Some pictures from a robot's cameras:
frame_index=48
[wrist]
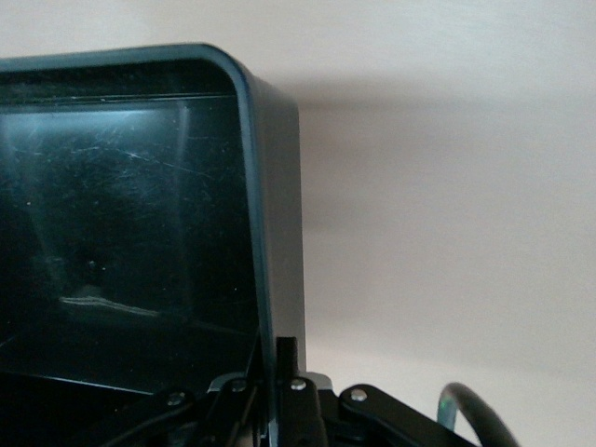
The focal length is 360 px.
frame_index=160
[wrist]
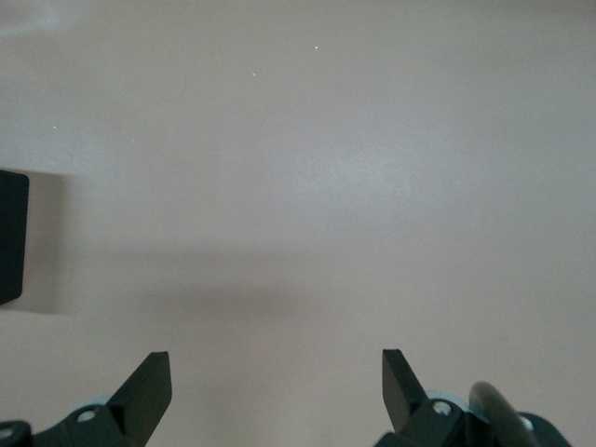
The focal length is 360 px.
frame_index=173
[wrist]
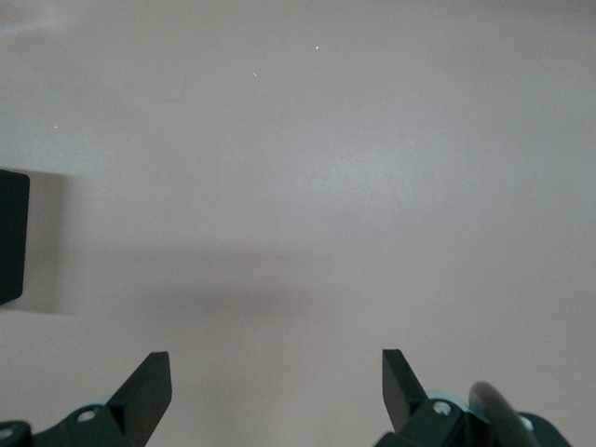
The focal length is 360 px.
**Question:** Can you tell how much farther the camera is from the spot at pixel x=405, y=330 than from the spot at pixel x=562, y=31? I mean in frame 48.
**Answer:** Around 12.8 cm, I think.

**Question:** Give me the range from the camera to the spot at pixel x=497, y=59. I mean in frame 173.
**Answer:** I'd estimate 60.3 cm.

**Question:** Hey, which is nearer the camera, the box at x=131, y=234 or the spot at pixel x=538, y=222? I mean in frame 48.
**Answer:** The box at x=131, y=234 is closer to the camera.

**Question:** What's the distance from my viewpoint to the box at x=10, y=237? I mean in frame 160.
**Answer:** The camera is 60.4 cm from the box at x=10, y=237.

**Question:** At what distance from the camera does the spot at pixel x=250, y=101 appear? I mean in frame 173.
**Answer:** I'd estimate 61.9 cm.

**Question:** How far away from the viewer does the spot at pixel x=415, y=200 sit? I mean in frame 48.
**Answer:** I'd say 32.0 cm.

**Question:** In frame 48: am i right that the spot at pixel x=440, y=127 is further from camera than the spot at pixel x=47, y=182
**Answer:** Yep.

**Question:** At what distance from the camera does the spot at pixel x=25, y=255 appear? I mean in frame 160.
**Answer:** Looks like 64.4 cm.

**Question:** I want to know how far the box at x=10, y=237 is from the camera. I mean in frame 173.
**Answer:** It's roughly 60.2 cm from the lens.

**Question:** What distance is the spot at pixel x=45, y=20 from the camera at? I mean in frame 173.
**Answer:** The depth is 62.1 cm.

